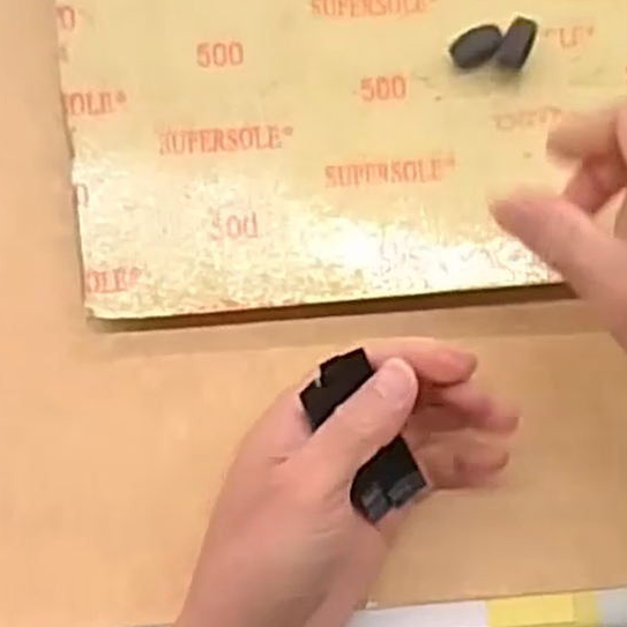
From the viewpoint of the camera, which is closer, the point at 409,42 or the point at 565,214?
the point at 565,214

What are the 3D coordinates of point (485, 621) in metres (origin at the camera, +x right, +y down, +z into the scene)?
(0.070, 0.127, 0.358)

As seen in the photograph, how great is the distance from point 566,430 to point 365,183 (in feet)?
0.440

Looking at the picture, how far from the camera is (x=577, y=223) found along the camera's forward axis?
0.982ft

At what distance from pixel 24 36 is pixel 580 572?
1.046 ft

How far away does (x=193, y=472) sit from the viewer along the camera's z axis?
388mm

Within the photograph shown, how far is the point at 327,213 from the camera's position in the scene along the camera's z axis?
1.275ft

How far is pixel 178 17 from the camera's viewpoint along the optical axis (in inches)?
16.11

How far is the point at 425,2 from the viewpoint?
40.4 centimetres

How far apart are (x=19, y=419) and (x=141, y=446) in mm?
50

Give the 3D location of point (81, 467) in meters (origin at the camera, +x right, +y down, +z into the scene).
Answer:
(-0.094, 0.065, 0.392)

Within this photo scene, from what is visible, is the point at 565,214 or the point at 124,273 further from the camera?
the point at 124,273

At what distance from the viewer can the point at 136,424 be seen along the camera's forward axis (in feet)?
1.290

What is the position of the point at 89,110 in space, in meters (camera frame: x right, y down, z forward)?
(-0.088, -0.080, 0.405)

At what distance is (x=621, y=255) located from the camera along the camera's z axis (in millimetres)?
288

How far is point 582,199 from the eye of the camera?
33.6cm

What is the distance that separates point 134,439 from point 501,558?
0.162 metres

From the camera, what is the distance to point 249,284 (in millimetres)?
389

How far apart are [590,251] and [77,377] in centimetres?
21.9

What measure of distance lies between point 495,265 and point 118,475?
17.9cm
